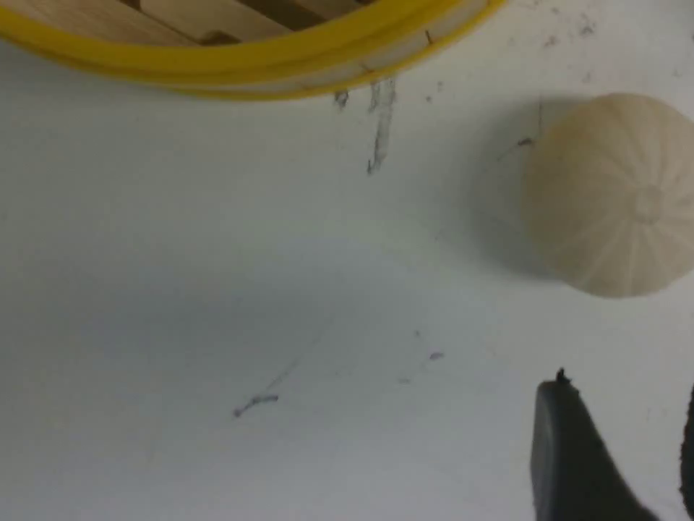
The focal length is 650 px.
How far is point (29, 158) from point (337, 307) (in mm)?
120

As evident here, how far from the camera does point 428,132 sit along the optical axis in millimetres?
203

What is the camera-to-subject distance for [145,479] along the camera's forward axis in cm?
23.9

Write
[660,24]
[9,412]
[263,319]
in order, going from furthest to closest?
1. [9,412]
2. [263,319]
3. [660,24]

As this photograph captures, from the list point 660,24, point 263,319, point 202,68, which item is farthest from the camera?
point 263,319

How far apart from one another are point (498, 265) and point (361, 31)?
92mm

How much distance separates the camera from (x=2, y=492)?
25.3 cm

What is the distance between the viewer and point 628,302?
196 millimetres

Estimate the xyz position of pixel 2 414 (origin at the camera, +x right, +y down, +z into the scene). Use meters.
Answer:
(-0.127, 0.057, 0.248)

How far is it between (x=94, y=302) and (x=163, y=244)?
3.4 centimetres

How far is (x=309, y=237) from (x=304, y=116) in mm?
39

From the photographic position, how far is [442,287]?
0.207 m

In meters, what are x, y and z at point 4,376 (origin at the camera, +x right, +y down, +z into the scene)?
(-0.125, 0.043, 0.246)

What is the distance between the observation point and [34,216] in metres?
0.236

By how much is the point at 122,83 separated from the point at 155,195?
3.8cm

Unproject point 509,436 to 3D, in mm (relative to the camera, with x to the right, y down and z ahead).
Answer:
(52, 57, 209)

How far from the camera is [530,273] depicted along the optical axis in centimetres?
20.1

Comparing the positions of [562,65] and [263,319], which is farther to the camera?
[263,319]

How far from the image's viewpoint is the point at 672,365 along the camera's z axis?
0.195m

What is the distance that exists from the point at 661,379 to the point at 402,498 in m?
0.092

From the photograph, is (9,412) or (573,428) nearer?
(573,428)

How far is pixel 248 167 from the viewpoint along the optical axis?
0.711 feet
